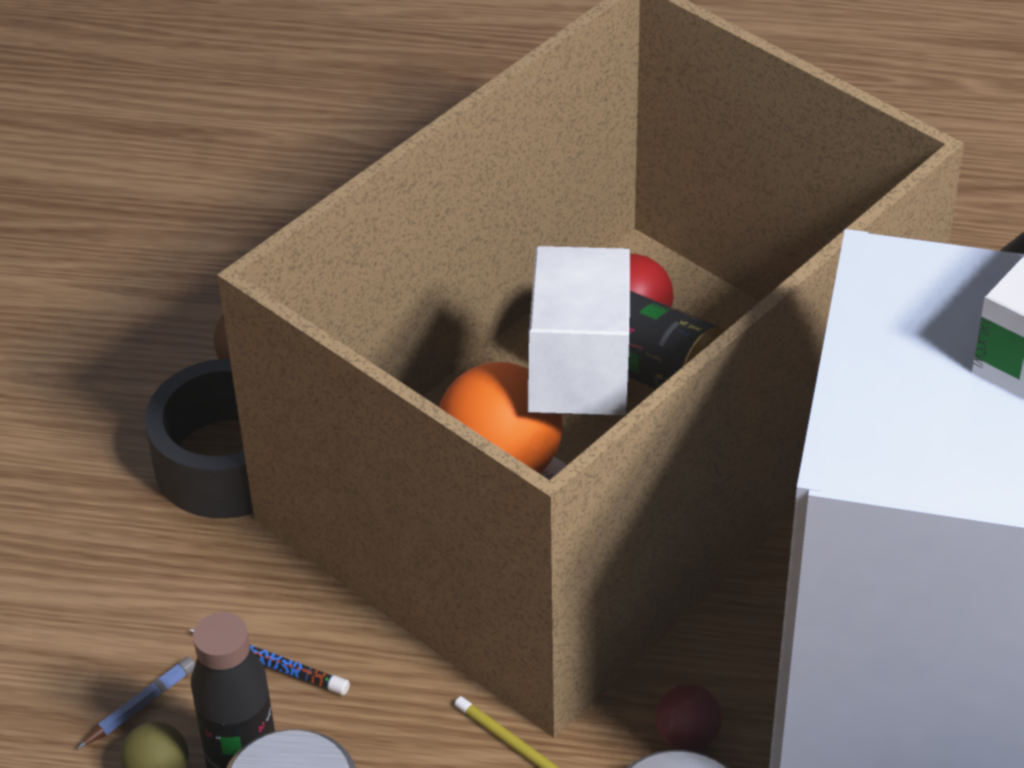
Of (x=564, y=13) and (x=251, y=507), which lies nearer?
(x=251, y=507)

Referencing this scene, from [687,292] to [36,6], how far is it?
615 millimetres

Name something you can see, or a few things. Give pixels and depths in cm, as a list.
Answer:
- bottle [228,688]: 132.8 cm
- block [579,331]: 136.6 cm

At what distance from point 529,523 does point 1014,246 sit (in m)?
0.40

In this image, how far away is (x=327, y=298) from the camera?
148.0cm

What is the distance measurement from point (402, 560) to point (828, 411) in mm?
345

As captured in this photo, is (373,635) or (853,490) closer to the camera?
(853,490)

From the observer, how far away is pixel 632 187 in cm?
170.4

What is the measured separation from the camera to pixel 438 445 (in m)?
1.33

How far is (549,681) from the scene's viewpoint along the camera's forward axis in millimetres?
1394

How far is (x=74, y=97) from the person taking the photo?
185.7 centimetres

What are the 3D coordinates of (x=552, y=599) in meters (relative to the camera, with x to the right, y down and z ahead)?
(0.023, 0.120, 1.336)

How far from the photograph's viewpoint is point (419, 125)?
5.988 ft

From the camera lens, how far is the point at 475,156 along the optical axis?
5.016ft

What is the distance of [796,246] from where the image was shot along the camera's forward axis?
1618mm

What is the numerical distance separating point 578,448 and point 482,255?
143 mm

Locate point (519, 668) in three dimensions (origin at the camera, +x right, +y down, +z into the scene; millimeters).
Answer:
(4, 168, 1411)
